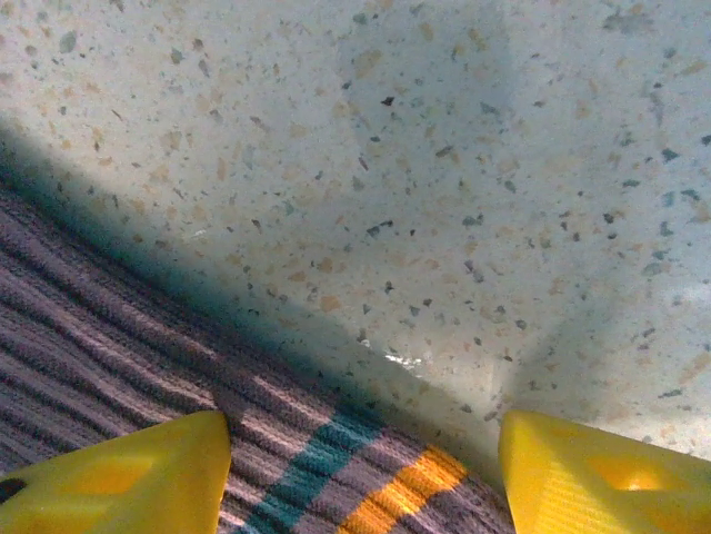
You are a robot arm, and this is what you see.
<question>Checking: how far is the spot at pixel (436, 80) from my camera right now?
(1) 577 millimeters
(2) 148 millimeters
(3) 292 millimeters
(4) 75 millimeters</question>
<answer>4</answer>
<question>distance from camera to the striped cuff at (367, 490)?
(1) 101 millimeters
(2) 207 millimeters
(3) 49 millimeters</question>
<answer>1</answer>
<question>Work out how far the spot at pixel (409, 205) is from the camera's viewpoint.
(1) 43 millimeters
(2) 164 millimeters
(3) 84 millimeters
(4) 22 millimeters</question>
<answer>3</answer>
